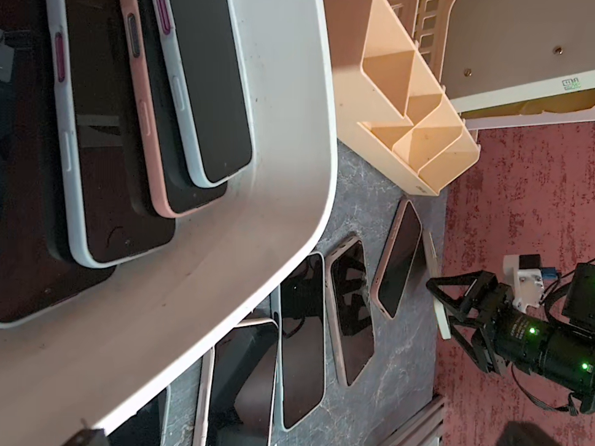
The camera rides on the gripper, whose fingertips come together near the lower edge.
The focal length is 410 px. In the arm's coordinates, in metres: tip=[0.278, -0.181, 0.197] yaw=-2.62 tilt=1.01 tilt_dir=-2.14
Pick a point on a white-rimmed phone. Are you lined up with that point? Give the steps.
White-rimmed phone: pixel (235, 402)
Where the gripper would land if lowered vertically: (17, 314)
Error right in the picture ~ 0.147 m
Error up in the picture ~ -0.106 m
Picture right, in the arm's axes = (cos(yaw), sin(yaw)) = (cos(-2.62), sin(-2.62)) = (-0.867, -0.498)
Picture up, in the arm's axes = (-sin(yaw), cos(yaw)) = (0.498, -0.867)
Move = error right * picture right + error up * picture up = 0.147 * (-0.867, -0.498) + (-0.106) * (0.498, -0.867) = (-0.180, 0.019) m
New position = tip + move = (0.278, -0.181) + (-0.180, 0.019) = (0.098, -0.162) m
Distance to move = sqrt((-0.180)**2 + 0.019**2) = 0.181 m
Lined up (within 0.02 m)? 0.181 >= 0.02, so no
